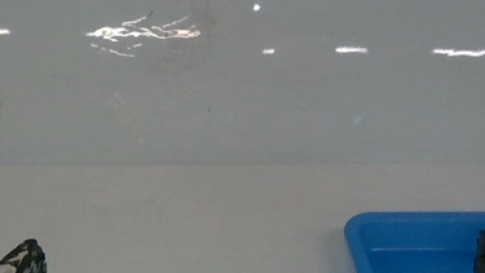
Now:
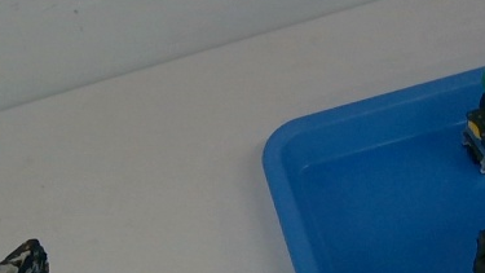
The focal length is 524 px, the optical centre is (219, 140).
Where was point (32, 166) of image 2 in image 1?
[151, 206]
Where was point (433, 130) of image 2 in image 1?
[470, 248]
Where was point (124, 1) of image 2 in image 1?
[245, 112]
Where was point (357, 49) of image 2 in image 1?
[412, 188]
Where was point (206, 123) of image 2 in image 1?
[292, 208]
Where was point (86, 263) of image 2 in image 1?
out of view
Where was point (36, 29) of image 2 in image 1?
[175, 113]
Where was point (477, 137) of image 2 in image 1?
out of view
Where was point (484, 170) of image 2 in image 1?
out of view
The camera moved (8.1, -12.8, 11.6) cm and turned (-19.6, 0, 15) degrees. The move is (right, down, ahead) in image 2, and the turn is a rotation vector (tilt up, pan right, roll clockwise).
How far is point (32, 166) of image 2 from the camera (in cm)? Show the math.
In image 1: (151, 206)
Lens distortion: small
Without the rotation = (151, 206) rotated by (19.6, 0, -15) degrees = (146, 42)
Disparity in y = 42 - 166 = -124 px
Pixels from centre = 42 - 140 = -98 px
Depth = (focal length · move down - pixels from centre · move ahead) / disparity = (524 · (-12.8) - (-98) · 11.6) / (-124) = (-6707.2 - (-1136.8)) / (-124) = -5570.4 / (-124) = 44.9 cm
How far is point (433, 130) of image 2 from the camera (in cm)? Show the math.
In image 1: (470, 248)
Lens distortion: small
Without the rotation = (470, 248) rotated by (19.6, 0, -15) degrees = (468, -1)
Disparity in y = -1 - 130 = -131 px
Pixels from centre = -1 - 140 = -141 px
Depth = (focal length · move down - pixels from centre · move ahead) / disparity = (524 · (-12.8) - (-141) · 11.6) / (-131) = (-6707.2 - (-1635.6)) / (-131) = -5071.6 / (-131) = 38.7 cm
